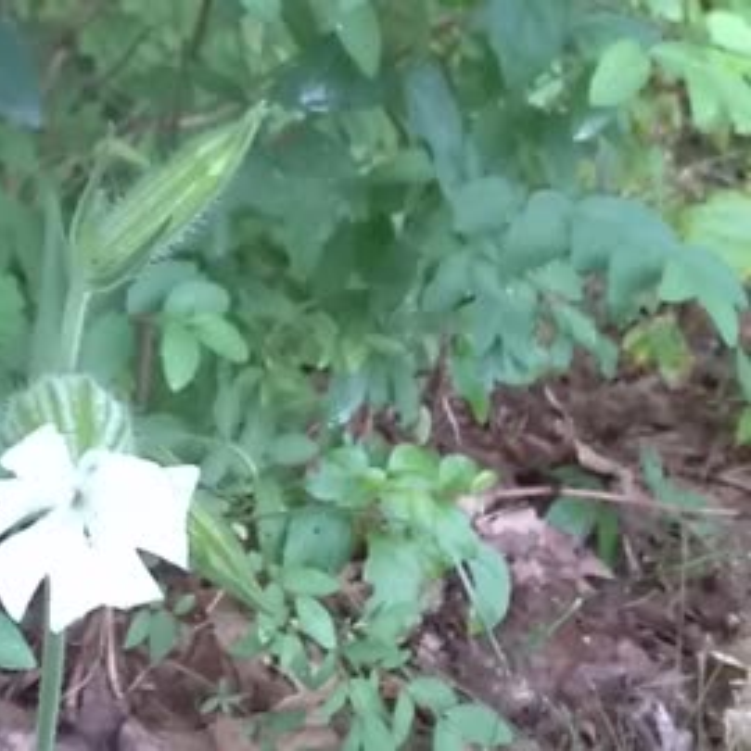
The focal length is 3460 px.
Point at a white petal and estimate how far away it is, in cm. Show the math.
Pixel: (140, 504)
Edge pixels: (90, 477), (187, 532)
Size in pixels = sqrt((187 - 90)^2 + (532 - 477)^2) = 112 px
Real size ≈ 1.3 cm
Distance = focal length * real size / size in pixels = 3460 * 1.3 / 112 = 40.2 cm
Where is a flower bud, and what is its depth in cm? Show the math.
Pixel: (159, 204)
Edge pixels: (76, 271), (265, 109)
Size in pixels = sqrt((265 - 76)^2 + (271 - 109)^2) = 249 px
Real size ≈ 3.1 cm
Distance = focal length * real size / size in pixels = 3460 * 3.1 / 249 = 43.1 cm
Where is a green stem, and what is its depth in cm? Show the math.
Pixel: (73, 324)
Edge pixels: (68, 371), (76, 273)
Size in pixels = sqrt((76 - 68)^2 + (371 - 273)^2) = 98 px
Real size ≈ 1.2 cm
Distance = focal length * real size / size in pixels = 3460 * 1.2 / 98 = 42.4 cm
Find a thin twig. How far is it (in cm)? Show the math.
Pixel: (599, 496)
Edge pixels: (479, 496), (738, 513)
Size in pixels = sqrt((738 - 479)^2 + (513 - 496)^2) = 260 px
Real size ≈ 5.6 cm
Distance = focal length * real size / size in pixels = 3460 * 5.6 / 260 = 74.5 cm
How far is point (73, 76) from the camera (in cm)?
68.5
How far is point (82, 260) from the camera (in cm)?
43.3
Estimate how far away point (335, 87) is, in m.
0.556
